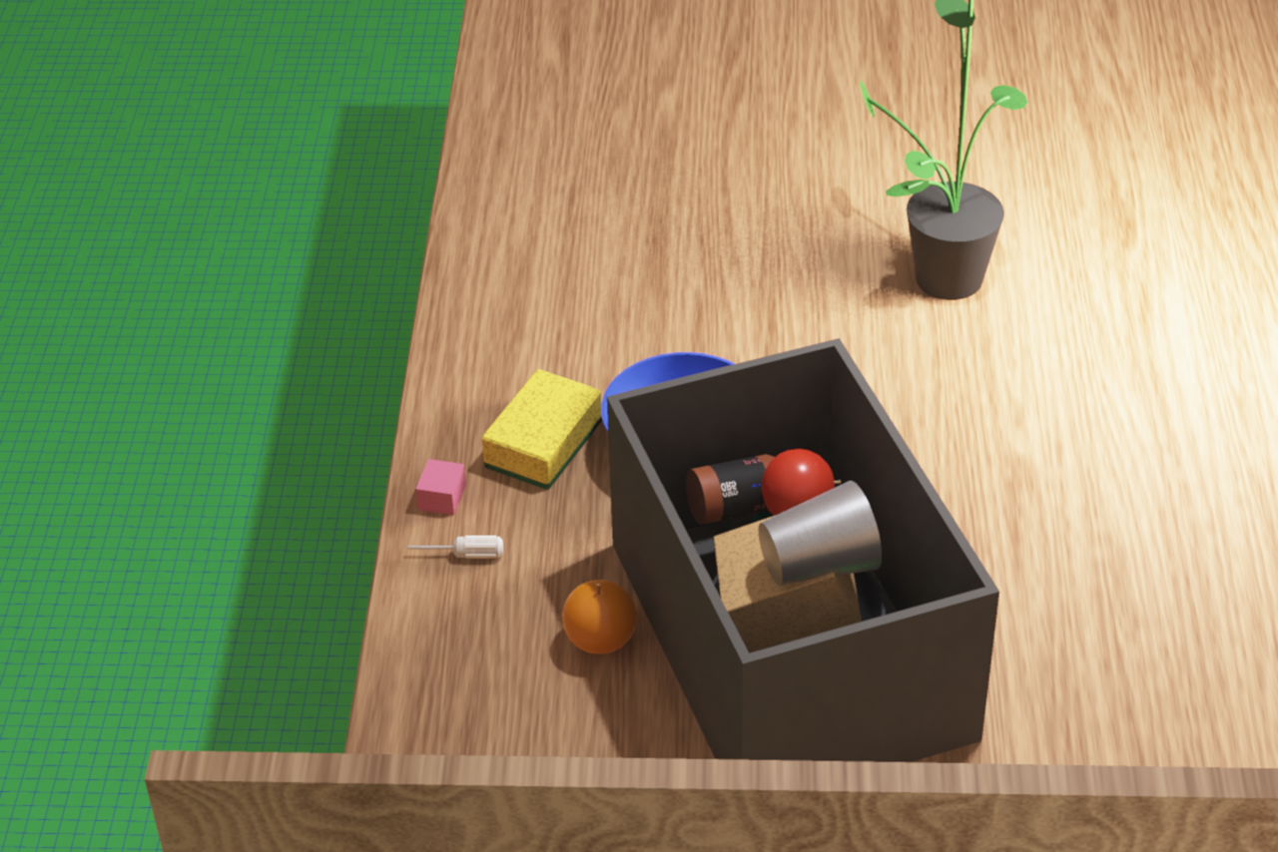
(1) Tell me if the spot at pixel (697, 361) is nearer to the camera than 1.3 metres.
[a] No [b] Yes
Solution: [a]
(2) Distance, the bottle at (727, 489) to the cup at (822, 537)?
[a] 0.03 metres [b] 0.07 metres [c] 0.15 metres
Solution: [c]
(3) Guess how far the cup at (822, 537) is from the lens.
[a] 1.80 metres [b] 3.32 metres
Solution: [a]
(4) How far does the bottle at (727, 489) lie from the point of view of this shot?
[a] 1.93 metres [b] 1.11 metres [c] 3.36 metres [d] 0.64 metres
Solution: [a]
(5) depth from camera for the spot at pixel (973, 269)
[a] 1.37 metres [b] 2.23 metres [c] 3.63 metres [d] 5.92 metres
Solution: [b]
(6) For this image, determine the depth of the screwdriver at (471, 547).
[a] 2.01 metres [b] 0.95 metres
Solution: [a]
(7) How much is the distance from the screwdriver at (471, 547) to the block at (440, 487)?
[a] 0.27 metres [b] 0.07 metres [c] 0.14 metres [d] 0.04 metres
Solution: [b]
